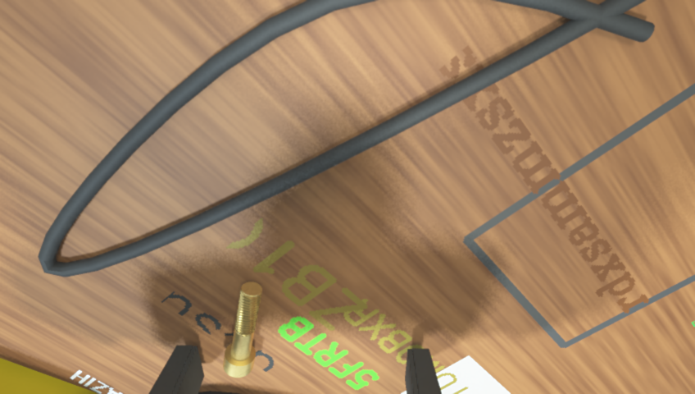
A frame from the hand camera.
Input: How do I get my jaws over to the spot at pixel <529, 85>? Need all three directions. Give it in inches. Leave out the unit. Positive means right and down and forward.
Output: [2.1, -3.3, 0.2]
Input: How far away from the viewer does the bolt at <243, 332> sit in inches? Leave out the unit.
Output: 4.7
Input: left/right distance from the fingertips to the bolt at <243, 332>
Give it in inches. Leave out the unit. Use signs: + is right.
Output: -0.6
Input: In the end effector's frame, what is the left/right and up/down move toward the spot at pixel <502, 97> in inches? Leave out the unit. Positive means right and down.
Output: [1.9, -3.2]
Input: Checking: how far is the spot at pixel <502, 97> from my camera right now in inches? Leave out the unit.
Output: 3.8
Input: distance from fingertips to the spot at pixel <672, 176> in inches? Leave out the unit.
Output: 4.5
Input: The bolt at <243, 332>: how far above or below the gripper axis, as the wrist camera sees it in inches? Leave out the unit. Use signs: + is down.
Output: -0.6
